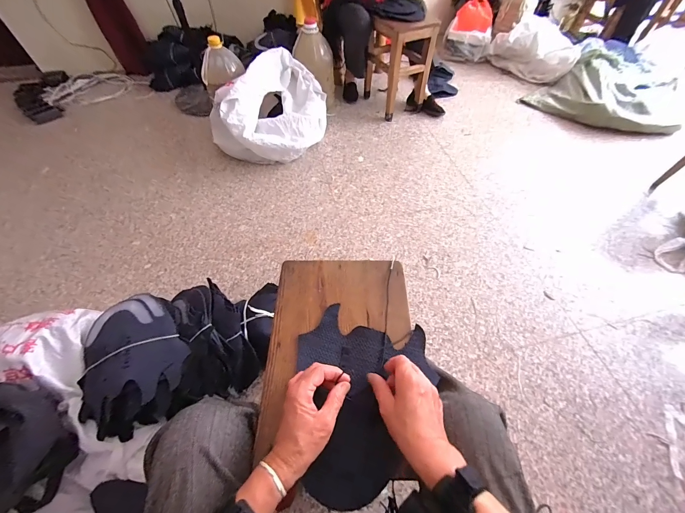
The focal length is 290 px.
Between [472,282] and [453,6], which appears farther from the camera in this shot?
[453,6]

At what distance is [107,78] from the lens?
167.3cm

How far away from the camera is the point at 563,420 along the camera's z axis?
75.1 cm

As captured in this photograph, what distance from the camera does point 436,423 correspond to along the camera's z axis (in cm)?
33.7

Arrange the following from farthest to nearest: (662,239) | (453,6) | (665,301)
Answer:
(453,6), (662,239), (665,301)

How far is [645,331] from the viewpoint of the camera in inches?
35.11

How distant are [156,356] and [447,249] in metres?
0.934

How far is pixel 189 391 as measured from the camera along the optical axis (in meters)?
0.580

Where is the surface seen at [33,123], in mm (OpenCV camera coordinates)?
(-1478, -637, 1394)

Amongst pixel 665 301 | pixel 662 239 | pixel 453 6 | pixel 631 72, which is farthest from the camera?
pixel 453 6

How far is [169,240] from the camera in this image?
108.7 cm

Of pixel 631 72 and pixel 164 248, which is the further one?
pixel 631 72

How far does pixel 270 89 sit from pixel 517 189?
1.180 meters

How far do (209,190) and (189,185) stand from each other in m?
0.095

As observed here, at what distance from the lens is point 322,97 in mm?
1476

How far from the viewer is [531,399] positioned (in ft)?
2.554

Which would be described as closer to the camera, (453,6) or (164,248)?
(164,248)

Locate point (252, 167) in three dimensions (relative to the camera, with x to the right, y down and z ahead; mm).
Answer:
(-409, -404, 1327)

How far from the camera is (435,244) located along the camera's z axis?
1.087 meters

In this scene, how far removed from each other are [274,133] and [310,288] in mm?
999

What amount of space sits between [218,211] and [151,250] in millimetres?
275

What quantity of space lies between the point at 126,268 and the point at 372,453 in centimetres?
104.3

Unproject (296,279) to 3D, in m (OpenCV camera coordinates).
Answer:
(-0.085, 0.042, 0.534)
